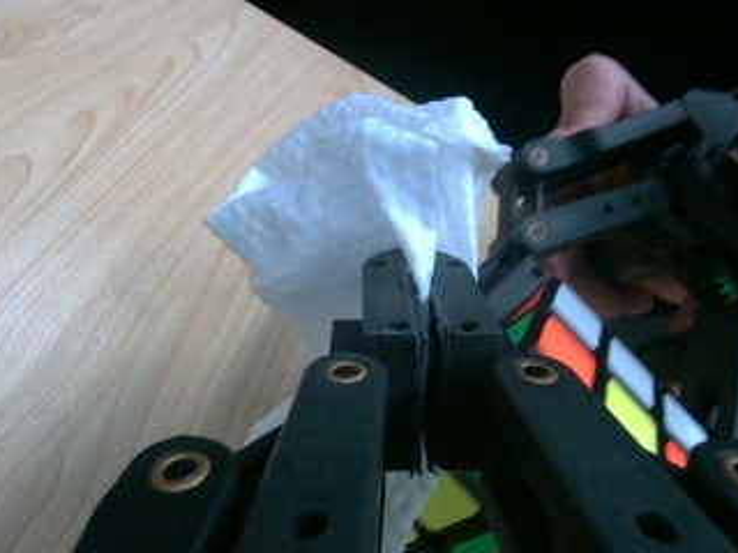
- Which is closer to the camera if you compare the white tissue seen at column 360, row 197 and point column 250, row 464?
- Measured from the camera, the closer of the white tissue seen at column 360, row 197 and point column 250, row 464 is point column 250, row 464.
